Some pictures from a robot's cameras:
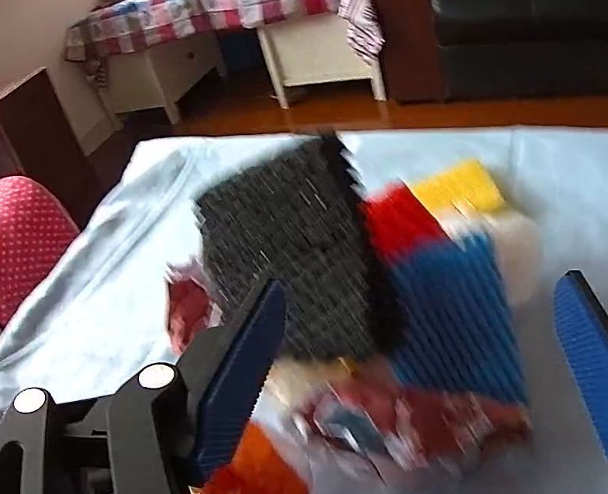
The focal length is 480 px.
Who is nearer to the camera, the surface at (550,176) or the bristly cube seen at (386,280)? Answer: bristly cube seen at (386,280)
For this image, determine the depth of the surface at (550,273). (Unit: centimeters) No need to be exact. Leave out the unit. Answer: 25
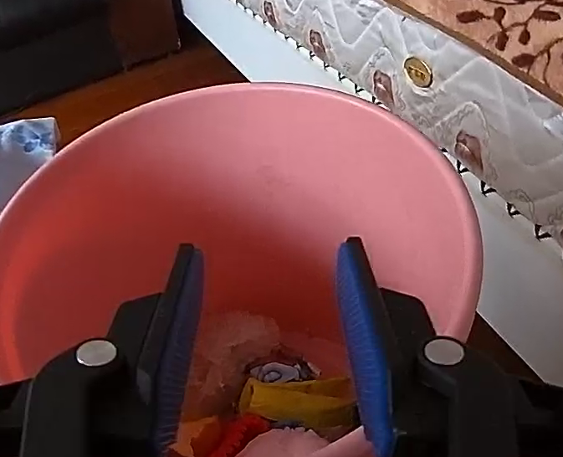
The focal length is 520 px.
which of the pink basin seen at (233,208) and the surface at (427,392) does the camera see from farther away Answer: pink basin seen at (233,208)
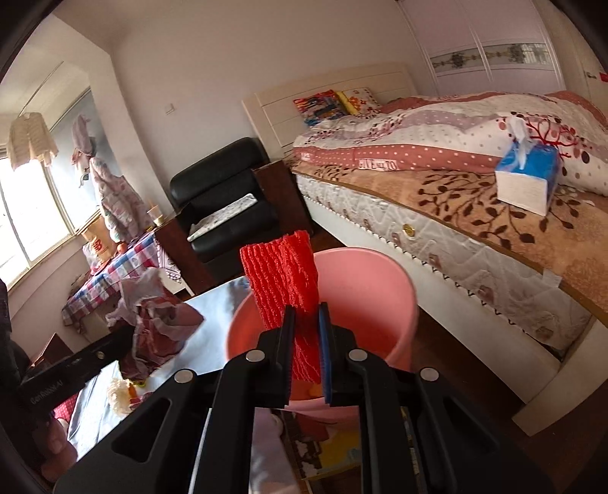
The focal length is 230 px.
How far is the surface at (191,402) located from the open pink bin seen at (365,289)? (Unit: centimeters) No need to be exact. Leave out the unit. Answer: 31
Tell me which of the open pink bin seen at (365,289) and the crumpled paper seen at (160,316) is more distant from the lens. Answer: open pink bin
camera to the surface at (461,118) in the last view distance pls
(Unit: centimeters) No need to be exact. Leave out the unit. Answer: 41
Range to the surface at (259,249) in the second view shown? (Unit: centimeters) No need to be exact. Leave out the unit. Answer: 36
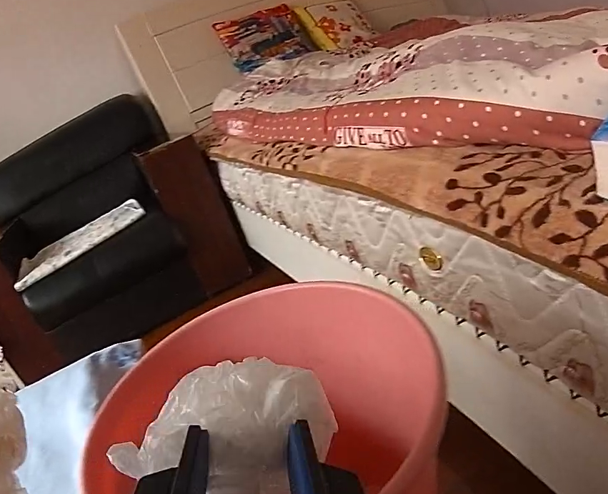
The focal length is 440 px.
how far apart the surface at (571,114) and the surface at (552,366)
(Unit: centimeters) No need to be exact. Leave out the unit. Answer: 27
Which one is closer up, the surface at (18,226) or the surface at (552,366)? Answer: surface at (552,366)
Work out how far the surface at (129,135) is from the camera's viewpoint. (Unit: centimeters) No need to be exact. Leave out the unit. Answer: 173
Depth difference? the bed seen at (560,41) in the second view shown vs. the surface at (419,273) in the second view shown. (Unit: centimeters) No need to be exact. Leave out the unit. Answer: 9
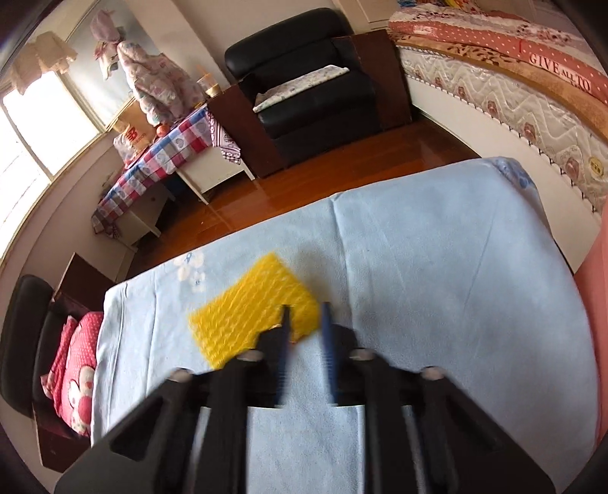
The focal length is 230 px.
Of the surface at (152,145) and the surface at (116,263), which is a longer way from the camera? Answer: surface at (116,263)
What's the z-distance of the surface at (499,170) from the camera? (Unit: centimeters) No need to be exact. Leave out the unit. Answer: 12
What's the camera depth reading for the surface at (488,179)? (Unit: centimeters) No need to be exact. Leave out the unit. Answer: 12
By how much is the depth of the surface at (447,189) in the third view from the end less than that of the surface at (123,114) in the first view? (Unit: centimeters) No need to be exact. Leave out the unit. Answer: 166
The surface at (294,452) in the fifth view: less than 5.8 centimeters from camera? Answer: No
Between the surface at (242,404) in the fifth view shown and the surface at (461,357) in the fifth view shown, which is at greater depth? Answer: surface at (461,357) in the fifth view shown
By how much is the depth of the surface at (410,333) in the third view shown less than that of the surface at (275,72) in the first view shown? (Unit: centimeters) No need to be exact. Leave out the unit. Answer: 140
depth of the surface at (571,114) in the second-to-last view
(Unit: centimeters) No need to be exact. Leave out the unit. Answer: 40
